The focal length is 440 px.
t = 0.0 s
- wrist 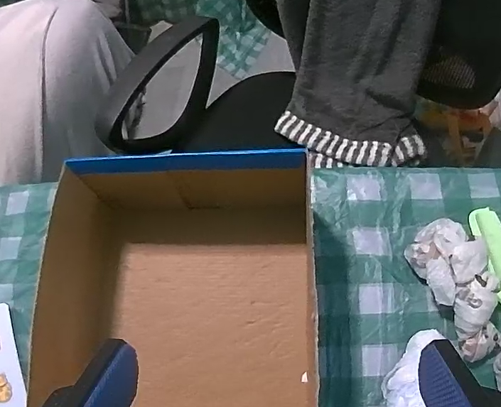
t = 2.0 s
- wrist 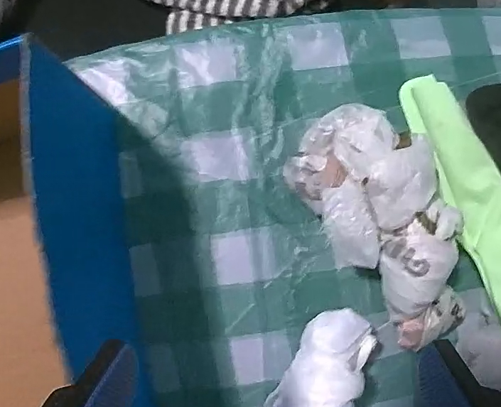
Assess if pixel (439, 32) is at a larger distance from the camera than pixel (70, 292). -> yes
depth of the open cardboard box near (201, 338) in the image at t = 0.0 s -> I'd estimate 407 millimetres.
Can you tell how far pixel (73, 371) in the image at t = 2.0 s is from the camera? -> Around 139 millimetres.
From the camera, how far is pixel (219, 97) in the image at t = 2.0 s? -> Roughly 256 millimetres from the viewpoint.
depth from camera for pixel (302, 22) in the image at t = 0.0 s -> Roughly 683 millimetres.
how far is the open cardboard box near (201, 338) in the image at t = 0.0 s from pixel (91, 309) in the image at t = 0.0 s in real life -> That's roughly 118 millimetres.
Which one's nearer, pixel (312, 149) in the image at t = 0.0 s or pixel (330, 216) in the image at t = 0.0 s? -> Pixel (330, 216) in the image at t = 0.0 s is closer.
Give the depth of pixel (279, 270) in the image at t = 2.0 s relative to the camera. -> Depth: 247 millimetres.
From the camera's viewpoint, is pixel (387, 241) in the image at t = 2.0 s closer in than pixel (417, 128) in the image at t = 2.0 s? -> yes
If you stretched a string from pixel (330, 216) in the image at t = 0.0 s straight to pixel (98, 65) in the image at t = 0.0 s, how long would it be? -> I get 970 millimetres.
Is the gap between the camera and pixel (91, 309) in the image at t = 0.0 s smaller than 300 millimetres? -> no
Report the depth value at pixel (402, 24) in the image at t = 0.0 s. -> Somewhere near 592 millimetres.
